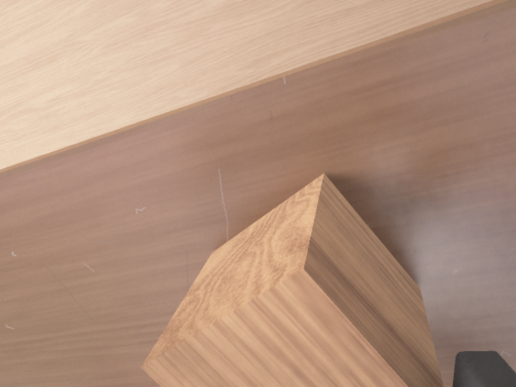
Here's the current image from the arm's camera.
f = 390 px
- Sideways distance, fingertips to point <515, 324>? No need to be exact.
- Estimate: 9 cm right.
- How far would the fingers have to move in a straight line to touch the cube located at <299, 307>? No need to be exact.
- It's 3 cm.
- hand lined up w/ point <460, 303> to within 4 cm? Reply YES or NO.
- NO
